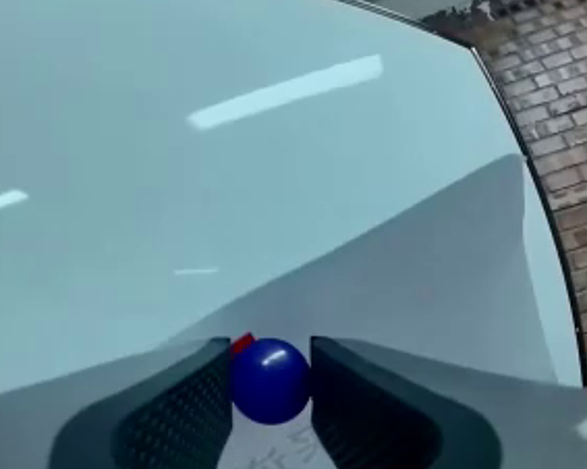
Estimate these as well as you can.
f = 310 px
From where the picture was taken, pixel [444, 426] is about 2.1 in away.
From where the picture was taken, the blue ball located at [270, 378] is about 4.1 in away.
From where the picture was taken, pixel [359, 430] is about 3.1 in away.
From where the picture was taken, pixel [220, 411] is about 3.8 in away.
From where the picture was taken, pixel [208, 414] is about 3.4 in away.
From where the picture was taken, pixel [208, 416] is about 3.5 in away.
